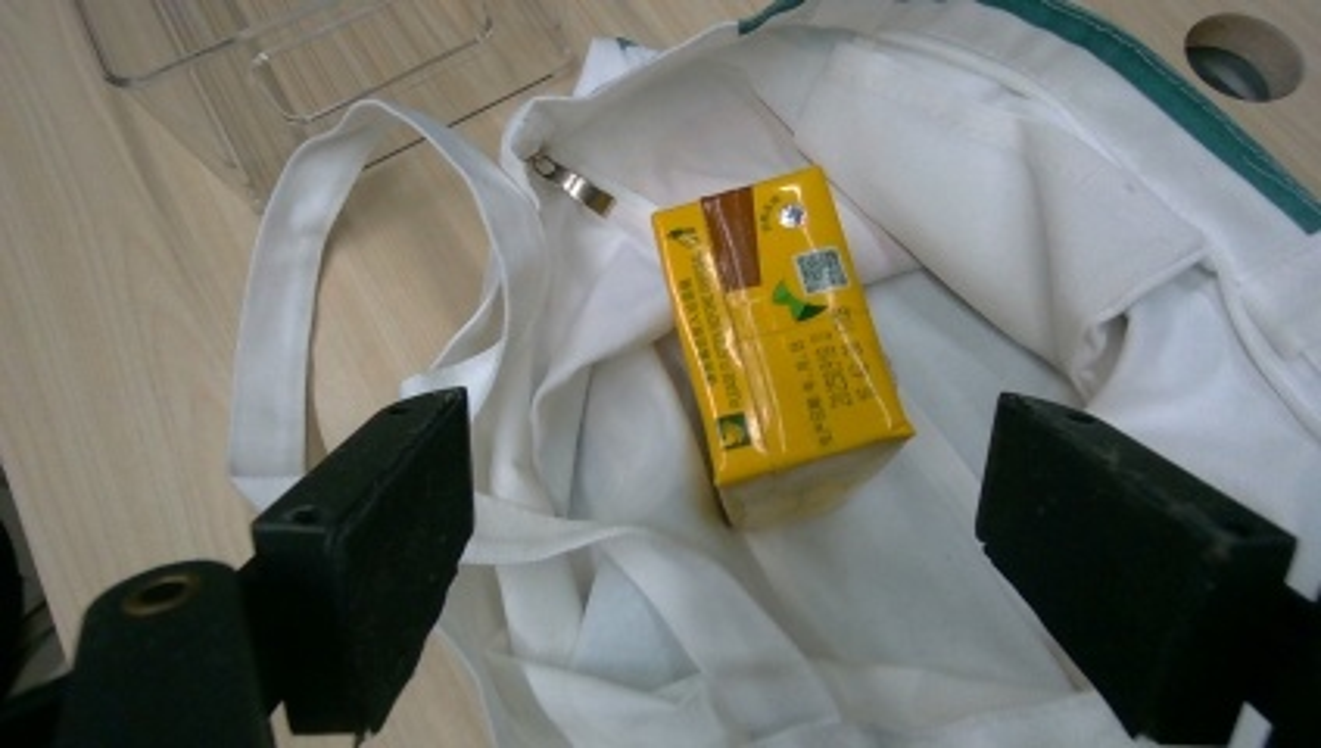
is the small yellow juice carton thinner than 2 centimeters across No.
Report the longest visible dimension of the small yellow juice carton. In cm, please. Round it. Roughly 6 centimeters.
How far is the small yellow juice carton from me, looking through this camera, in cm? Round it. Roughly 14 centimeters.
